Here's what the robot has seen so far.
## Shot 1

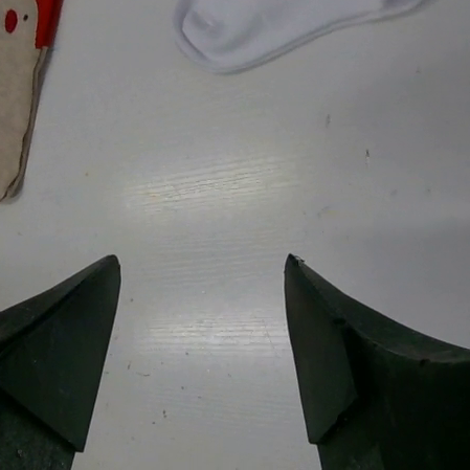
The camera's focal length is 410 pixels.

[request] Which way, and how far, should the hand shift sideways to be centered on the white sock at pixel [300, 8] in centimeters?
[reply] 6.2 cm right
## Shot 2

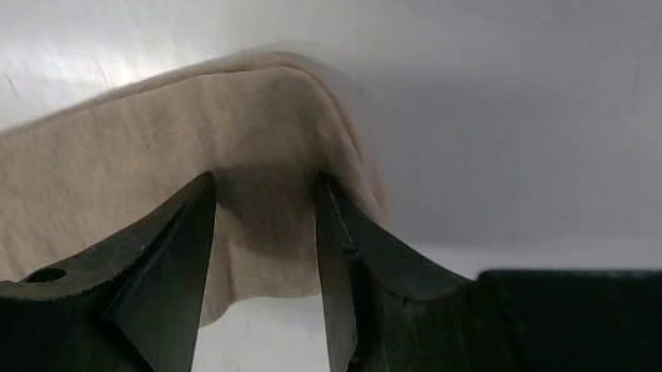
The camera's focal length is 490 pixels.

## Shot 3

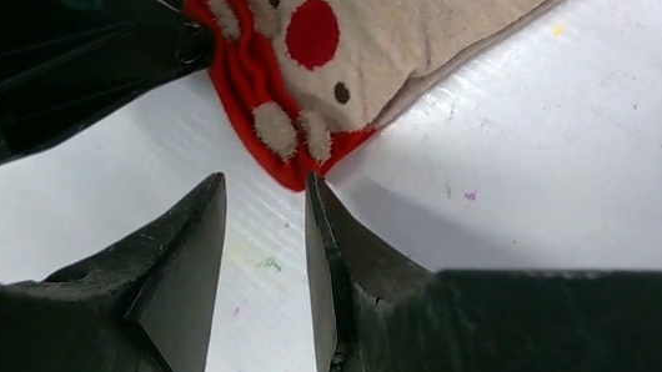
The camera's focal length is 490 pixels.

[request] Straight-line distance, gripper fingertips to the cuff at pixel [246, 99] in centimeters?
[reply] 3.5 cm
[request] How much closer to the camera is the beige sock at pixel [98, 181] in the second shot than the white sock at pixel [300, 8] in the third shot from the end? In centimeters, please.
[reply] 12.0 cm
